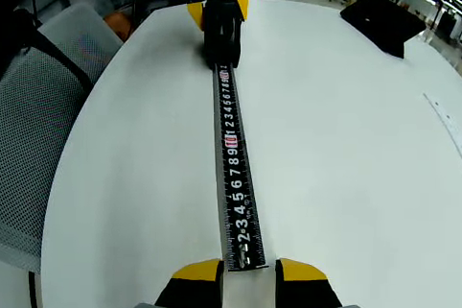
| the tape measure camera range | 15.1 cm |
| the tape measure aperture needed | 2.5 cm |
